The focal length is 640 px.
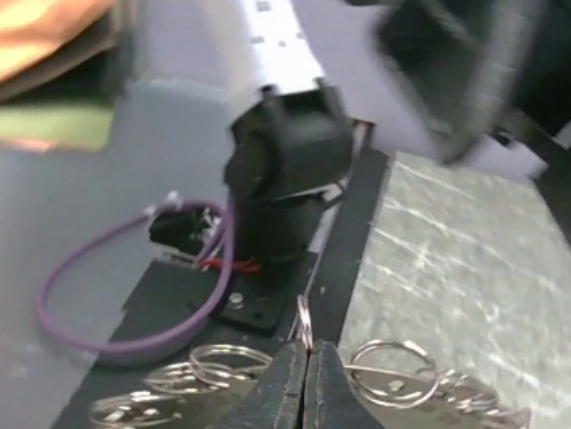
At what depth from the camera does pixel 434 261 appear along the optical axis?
0.592 m

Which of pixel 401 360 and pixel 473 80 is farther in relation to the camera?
pixel 401 360

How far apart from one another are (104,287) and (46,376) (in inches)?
3.66

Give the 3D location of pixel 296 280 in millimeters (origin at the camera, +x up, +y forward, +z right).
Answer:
(-57, 544, 10)

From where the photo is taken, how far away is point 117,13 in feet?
2.508

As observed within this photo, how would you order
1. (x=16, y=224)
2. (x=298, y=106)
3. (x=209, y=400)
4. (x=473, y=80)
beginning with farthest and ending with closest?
(x=16, y=224), (x=298, y=106), (x=209, y=400), (x=473, y=80)

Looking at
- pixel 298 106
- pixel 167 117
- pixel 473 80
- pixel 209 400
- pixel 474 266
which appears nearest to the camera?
pixel 473 80

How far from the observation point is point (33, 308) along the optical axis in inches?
18.56

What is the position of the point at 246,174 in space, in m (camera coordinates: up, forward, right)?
(0.029, 0.479, -0.028)

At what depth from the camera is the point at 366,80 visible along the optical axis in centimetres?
76.6

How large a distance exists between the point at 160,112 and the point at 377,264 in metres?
0.323

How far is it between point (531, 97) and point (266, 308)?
0.305 m

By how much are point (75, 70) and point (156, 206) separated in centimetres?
26.0

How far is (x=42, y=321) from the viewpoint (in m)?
0.459

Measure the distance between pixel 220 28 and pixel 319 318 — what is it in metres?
0.233

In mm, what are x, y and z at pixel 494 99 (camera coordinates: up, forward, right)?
(29, 163, 54)

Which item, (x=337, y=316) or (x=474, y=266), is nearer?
(x=337, y=316)

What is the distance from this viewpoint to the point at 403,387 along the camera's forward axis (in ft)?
1.476

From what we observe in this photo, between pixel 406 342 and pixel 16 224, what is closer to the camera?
pixel 406 342

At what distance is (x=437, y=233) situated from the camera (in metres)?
0.630

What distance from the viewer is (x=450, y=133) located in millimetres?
167

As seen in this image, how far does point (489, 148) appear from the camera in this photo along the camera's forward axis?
756 mm

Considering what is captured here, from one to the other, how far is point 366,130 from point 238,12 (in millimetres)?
351
